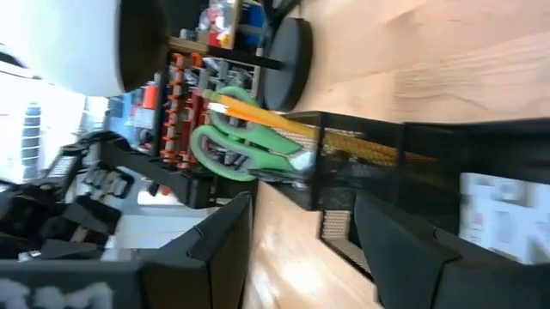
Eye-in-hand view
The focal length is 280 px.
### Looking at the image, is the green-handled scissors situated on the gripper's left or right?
Going by the photo, left.

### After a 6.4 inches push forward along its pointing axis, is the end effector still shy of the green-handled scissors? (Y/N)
N

